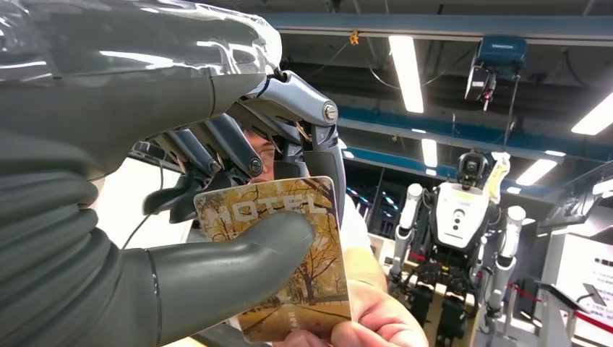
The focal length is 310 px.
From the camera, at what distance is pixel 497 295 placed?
1.655 metres

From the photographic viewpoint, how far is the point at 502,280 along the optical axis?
5.427 feet

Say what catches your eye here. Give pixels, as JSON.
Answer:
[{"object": "room key card", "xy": [306, 277]}]

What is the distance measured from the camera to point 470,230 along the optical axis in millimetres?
1713

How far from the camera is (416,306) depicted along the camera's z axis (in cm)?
189.1

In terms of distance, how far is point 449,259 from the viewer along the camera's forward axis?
1.787 m
